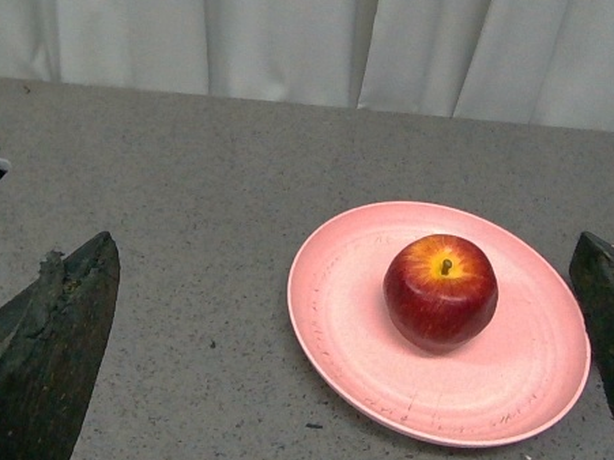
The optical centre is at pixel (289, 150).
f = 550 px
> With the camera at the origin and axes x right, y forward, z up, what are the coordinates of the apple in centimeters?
(10.6, 37.8, -9.1)
